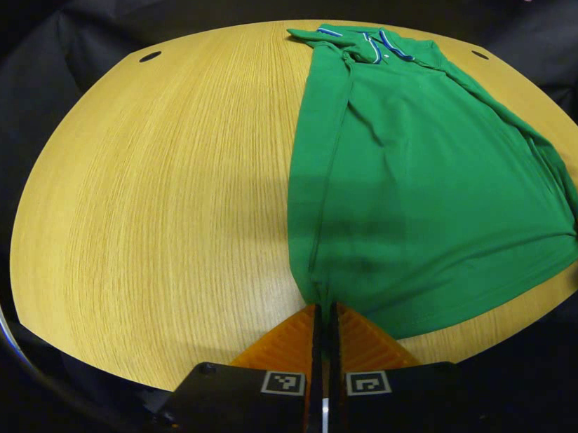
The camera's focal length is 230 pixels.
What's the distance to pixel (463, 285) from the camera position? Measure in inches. 5.0 inches
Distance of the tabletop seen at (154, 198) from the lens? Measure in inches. 6.5 inches
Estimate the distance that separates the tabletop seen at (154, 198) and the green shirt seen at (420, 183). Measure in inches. 8.7 inches
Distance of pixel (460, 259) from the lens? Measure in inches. 5.2 inches
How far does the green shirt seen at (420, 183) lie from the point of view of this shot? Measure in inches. 6.1 inches
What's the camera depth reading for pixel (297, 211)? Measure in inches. 6.1 inches
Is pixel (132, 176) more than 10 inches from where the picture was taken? no
